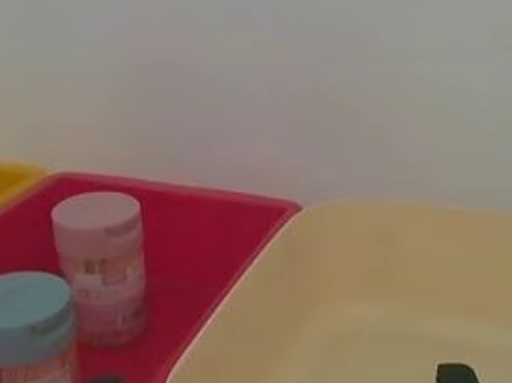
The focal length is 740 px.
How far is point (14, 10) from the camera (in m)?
0.536
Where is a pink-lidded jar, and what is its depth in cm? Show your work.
Position in the image: (96, 226)
Opposite edges: (93, 194), (112, 344)
Apparent size = sqrt((112 - 93)**2 + (344 - 194)**2) = 151 px
Physical size ~ 8.6 cm
Distance from the camera = focal length * physical size / apparent size = 740 * 8.6 / 151 = 42.1 cm
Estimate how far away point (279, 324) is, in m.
0.399
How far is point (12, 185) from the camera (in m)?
0.493
